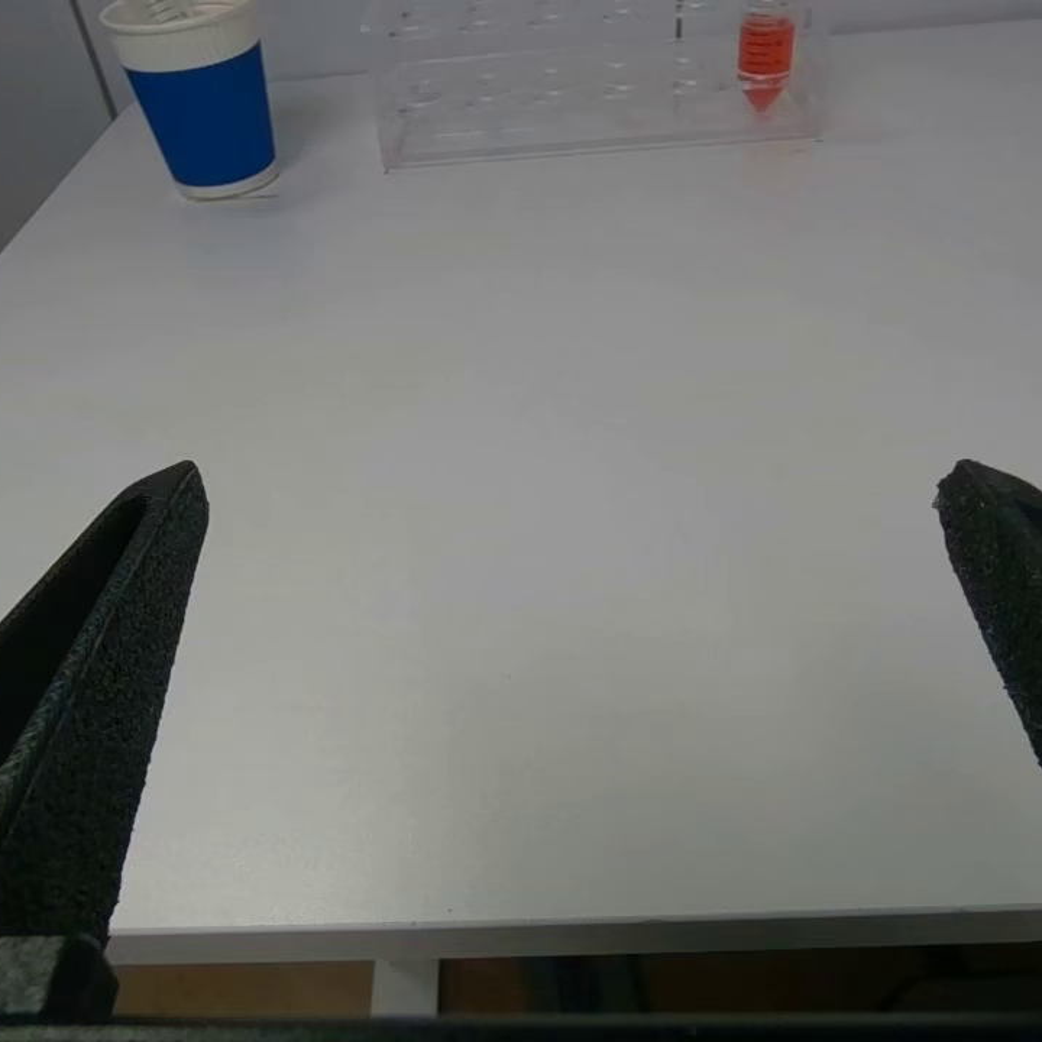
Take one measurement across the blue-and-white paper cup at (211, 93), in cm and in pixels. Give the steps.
Actual size ≈ 6.5 cm
Opposite edges: (141, 103), (266, 86)
Size in pixels = sqrt((266 - 141)^2 + (103 - 86)^2) = 126 px
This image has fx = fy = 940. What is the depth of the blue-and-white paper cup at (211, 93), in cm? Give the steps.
Distance from the camera = focal length * actual size / size in pixels = 940 * 6.5 / 126 = 48.5 cm
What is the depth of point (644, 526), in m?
0.300
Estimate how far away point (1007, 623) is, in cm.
10.6
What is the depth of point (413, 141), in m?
0.540
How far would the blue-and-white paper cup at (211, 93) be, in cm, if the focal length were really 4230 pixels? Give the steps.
Distance from the camera = focal length * actual size / size in pixels = 4230 * 6.5 / 126 = 218.2 cm
